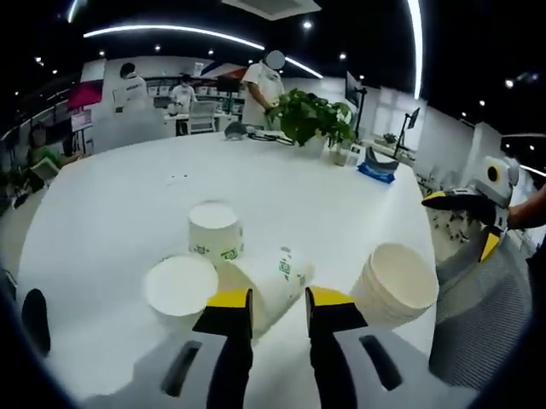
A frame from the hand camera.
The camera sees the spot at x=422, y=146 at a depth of 370.6 centimetres.
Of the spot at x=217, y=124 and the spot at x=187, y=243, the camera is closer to the spot at x=187, y=243.
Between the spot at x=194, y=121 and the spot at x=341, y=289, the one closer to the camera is the spot at x=341, y=289.
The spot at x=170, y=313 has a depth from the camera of 7.6 centimetres.
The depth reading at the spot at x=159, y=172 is 42.9 centimetres.
